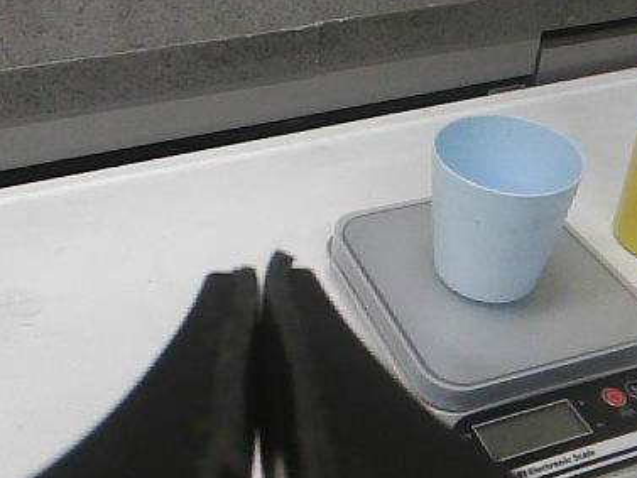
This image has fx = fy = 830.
Turned upside down by a half turn, would the image show the cup in its right half?
Answer: no
To find the scale at pixel (563, 380) in a copy of this photo flipped top-to-bottom, should you look on the left or right?
Answer: right
If the image were flipped top to bottom before planning, on which side, right or left, would the cup appear?
Answer: right
